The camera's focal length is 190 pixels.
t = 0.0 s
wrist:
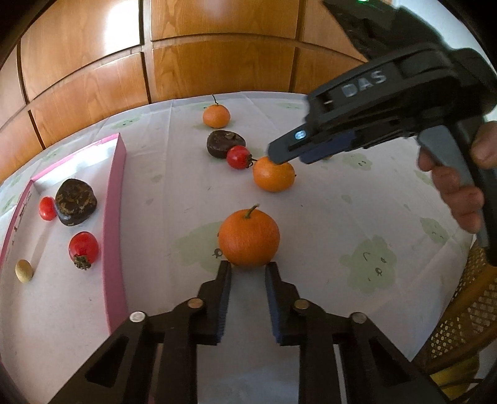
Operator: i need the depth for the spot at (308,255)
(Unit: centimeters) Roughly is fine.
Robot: 14 centimeters
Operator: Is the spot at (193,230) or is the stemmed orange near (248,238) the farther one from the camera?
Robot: the spot at (193,230)
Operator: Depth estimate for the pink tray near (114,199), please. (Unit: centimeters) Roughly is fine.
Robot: 14 centimeters
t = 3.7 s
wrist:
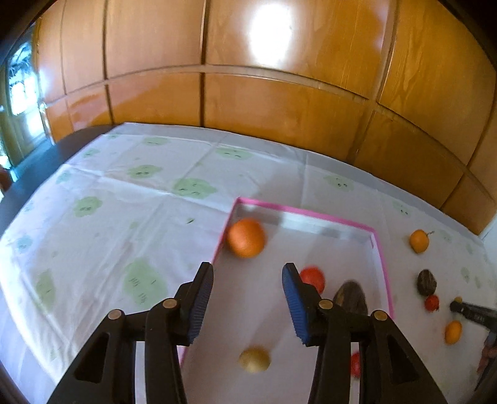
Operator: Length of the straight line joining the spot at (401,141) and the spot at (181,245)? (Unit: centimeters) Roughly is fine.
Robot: 50 centimeters
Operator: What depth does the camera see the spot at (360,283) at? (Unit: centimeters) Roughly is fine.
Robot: 19 centimeters
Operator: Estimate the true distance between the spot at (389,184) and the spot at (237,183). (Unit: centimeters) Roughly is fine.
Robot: 38 centimeters
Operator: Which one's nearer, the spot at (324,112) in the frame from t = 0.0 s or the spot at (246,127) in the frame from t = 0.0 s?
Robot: the spot at (324,112) in the frame from t = 0.0 s
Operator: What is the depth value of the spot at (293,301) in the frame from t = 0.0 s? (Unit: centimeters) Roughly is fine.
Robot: 8 centimeters
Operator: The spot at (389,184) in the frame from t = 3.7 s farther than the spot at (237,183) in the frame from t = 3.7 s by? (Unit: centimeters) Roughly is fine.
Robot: 9 centimeters
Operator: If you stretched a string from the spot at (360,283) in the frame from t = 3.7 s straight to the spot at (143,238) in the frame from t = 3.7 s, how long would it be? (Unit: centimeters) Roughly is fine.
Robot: 26 centimeters
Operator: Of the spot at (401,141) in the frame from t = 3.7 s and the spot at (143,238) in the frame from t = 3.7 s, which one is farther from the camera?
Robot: the spot at (401,141) in the frame from t = 3.7 s
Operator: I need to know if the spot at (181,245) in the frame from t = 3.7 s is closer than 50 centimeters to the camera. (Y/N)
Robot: Y
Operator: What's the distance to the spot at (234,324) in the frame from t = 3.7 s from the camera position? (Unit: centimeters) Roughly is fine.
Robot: 15 centimeters
